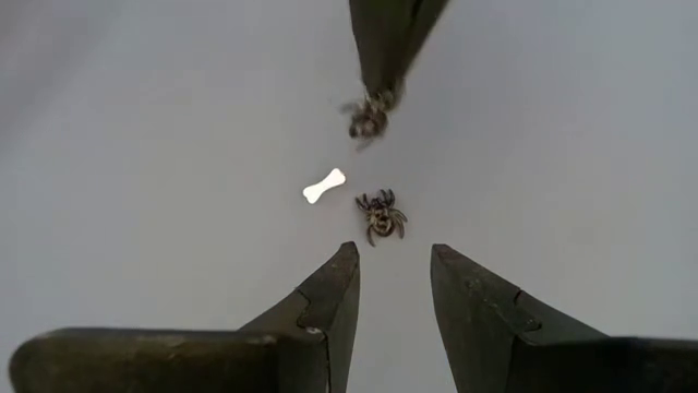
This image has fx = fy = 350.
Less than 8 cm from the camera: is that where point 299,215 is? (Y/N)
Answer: N.
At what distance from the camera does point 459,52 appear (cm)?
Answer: 23.4 cm.
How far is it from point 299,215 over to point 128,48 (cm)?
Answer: 15.4 cm.
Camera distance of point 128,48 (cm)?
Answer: 22.1 cm.
